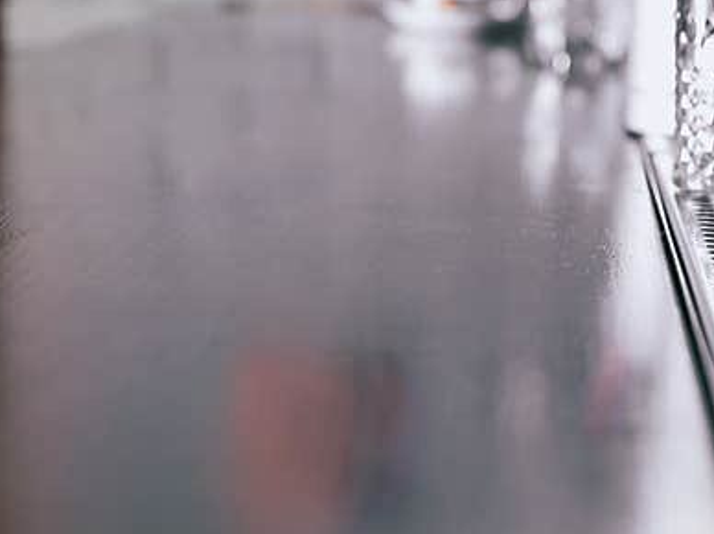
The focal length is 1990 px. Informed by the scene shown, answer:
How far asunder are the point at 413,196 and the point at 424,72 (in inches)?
40.9

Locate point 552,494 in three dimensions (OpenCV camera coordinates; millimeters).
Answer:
(62, 72, 630)

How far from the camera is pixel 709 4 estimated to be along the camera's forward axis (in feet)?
4.19

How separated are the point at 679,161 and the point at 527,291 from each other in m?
0.37

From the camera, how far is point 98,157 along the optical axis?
146cm

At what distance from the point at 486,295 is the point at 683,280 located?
0.11 metres

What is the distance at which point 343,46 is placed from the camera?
268 centimetres

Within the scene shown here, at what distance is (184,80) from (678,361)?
4.52ft

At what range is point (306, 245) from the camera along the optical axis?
43.4 inches

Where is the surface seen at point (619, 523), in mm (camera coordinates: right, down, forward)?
(79, 77, 599)

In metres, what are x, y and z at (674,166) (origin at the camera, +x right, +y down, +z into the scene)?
(0.22, -0.07, 1.40)

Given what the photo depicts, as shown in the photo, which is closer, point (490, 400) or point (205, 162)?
point (490, 400)

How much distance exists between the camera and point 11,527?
59 centimetres

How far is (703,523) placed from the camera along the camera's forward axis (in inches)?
23.7

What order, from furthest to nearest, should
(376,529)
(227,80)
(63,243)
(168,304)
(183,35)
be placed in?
(183,35) > (227,80) > (63,243) > (168,304) > (376,529)

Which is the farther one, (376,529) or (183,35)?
(183,35)

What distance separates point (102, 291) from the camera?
947 millimetres

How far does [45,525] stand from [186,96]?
1.39 meters

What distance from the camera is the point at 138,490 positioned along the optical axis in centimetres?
63

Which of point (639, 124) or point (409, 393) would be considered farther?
point (639, 124)

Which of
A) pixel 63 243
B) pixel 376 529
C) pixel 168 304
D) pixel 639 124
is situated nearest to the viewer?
pixel 376 529

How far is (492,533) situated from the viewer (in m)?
0.59

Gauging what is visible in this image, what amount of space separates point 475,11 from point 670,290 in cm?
189
